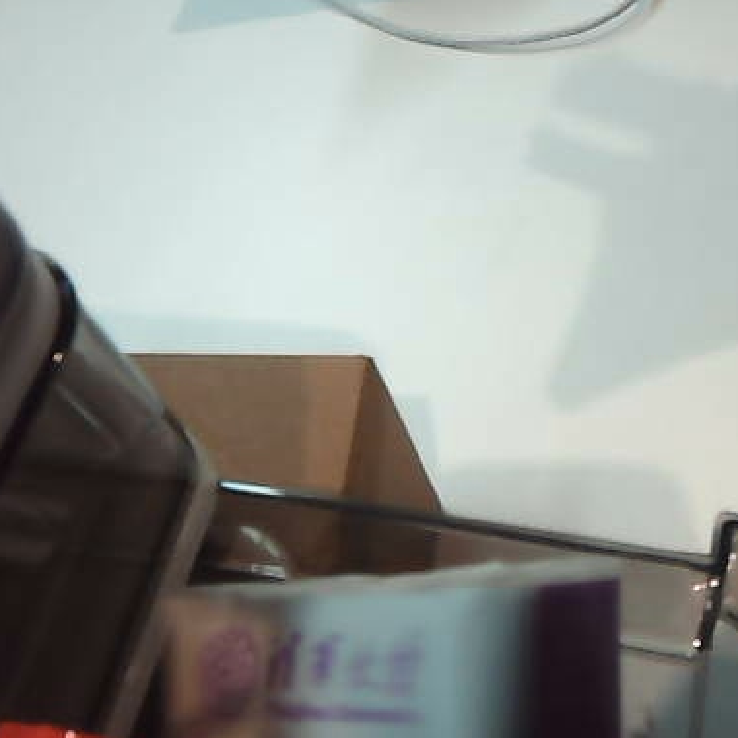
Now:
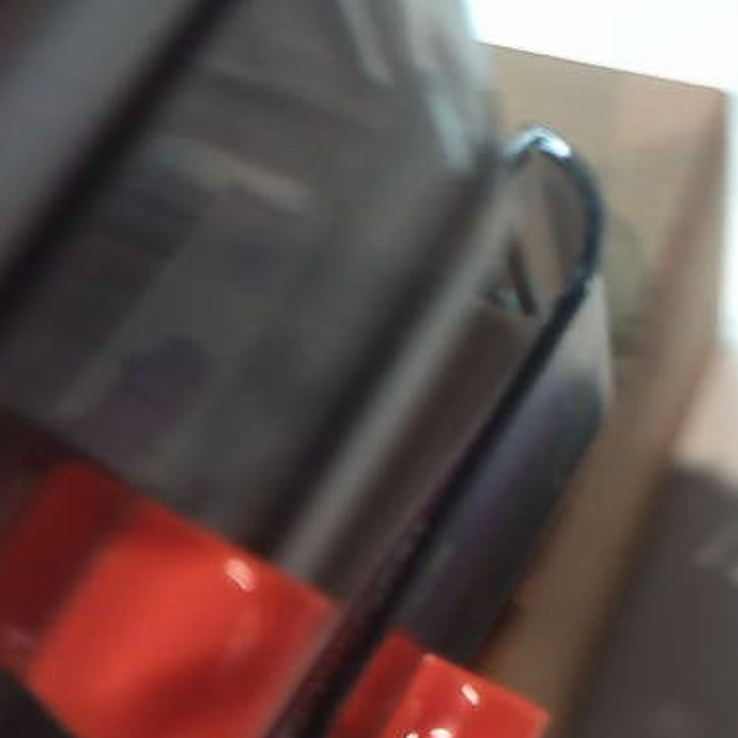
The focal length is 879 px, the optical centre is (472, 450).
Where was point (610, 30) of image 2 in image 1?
[273, 300]
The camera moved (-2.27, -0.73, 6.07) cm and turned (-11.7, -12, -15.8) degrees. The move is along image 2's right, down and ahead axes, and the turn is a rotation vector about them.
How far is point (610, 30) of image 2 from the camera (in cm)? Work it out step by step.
In image 1: (273, 300)
Lens distortion: small
Without the rotation = (273, 300) rotated by (11.7, 12, 15.8) degrees = (528, 86)
Shift in x = 528 - 610 = -82 px
Pixels from centre = 528 - 472 = 56 px
Depth = (focal length * move right - pixels from centre * move ahead) / shift = (879 * (-2.27) - 56 * 6.07) / (-82) = (-1995.33 - 339.92) / (-82) = -2335.25 / (-82) = 28.5 cm
